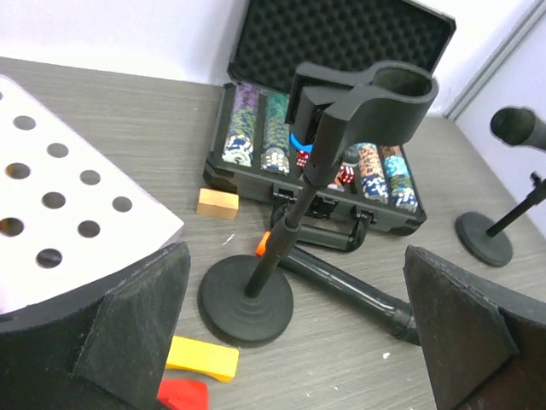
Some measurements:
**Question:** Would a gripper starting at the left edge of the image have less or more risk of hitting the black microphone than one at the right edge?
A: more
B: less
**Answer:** B

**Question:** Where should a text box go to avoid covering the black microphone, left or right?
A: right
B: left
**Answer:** B

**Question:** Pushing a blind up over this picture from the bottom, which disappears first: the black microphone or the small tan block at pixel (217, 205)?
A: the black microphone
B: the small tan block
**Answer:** B

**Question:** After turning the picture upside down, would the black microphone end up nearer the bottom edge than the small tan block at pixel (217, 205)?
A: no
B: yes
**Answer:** B

